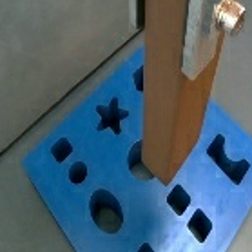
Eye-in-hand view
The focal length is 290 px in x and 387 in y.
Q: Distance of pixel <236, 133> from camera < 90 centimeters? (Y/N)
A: Y
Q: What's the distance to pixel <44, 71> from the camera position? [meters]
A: Approximately 0.43 meters
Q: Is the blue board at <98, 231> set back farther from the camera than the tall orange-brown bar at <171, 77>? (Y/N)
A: Y
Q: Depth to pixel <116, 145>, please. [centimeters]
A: Approximately 37 centimeters
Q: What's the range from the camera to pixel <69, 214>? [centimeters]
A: Approximately 34 centimeters
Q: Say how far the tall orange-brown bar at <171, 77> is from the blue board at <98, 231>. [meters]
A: Approximately 0.21 meters
